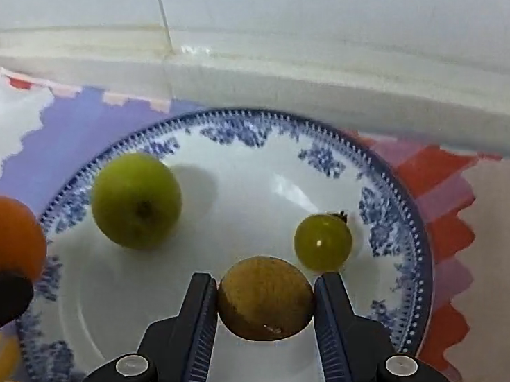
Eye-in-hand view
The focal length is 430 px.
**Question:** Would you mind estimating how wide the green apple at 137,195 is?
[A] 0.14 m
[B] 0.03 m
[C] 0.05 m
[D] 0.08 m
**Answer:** C

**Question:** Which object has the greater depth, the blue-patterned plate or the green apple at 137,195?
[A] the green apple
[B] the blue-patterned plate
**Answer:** B

